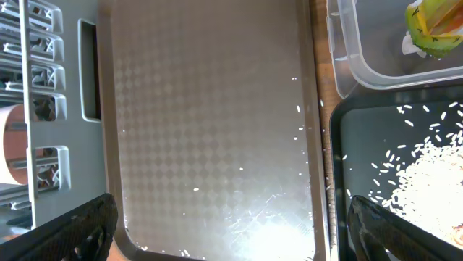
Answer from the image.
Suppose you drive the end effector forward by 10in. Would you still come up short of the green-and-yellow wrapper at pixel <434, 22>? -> No
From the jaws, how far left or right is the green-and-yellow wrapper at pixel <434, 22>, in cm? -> 15 right
